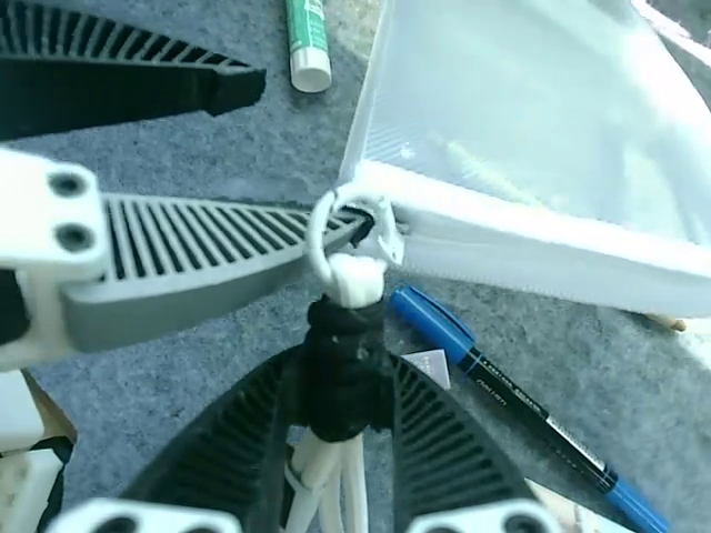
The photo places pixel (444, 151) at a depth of 23.8 cm.
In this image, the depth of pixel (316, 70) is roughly 24.5 cm.
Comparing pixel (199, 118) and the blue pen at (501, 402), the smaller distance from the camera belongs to the blue pen at (501, 402).
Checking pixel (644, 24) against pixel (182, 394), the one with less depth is pixel (182, 394).
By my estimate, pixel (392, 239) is 12.7 cm from the camera.
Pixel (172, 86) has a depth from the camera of 11.9 cm.
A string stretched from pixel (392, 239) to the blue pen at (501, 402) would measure 11.5 cm.
